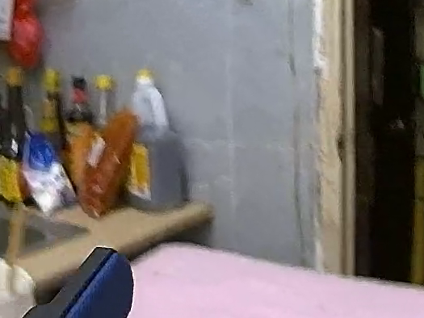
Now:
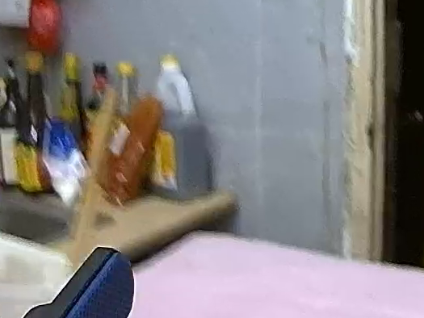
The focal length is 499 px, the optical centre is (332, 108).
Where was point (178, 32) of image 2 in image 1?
[154, 46]
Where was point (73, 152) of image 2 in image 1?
[53, 164]
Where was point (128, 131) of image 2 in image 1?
[104, 144]
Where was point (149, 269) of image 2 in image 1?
hidden
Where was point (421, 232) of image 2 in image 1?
[405, 239]
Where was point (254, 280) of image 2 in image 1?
[215, 290]
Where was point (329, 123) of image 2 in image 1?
[299, 134]
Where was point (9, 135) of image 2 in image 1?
out of view
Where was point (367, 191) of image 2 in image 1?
[338, 202]
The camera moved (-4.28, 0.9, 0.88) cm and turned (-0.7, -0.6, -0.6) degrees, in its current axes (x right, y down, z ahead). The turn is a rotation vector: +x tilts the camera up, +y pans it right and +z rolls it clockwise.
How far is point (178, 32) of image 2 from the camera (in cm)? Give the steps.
In image 1: (154, 46)
Lens distortion: too large to triangulate
Depth ≈ 92.0 cm
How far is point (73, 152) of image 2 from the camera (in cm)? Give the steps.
In image 1: (53, 164)
Lens distortion: too large to triangulate
Depth ≈ 84.5 cm
